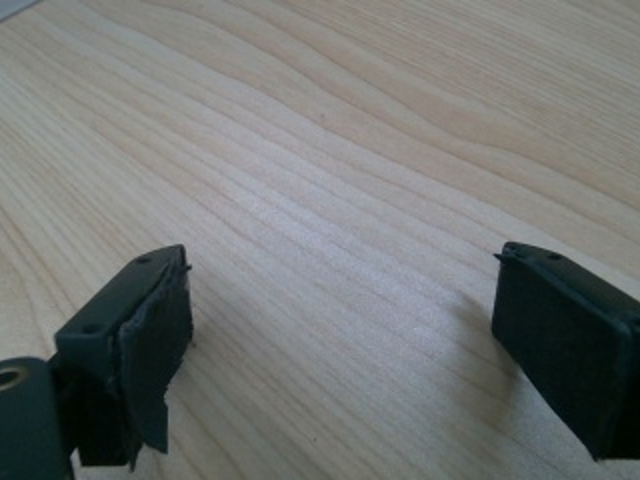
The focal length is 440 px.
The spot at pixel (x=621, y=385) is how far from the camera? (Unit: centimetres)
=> 6.2 centimetres
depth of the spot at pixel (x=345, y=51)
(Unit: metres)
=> 0.156 metres
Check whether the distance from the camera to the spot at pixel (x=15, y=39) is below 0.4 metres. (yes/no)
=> Yes
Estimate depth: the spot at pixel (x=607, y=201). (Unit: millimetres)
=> 126 millimetres
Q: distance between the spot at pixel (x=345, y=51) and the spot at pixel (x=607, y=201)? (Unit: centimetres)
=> 9.7 centimetres
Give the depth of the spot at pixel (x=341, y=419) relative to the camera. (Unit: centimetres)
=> 9.6 centimetres
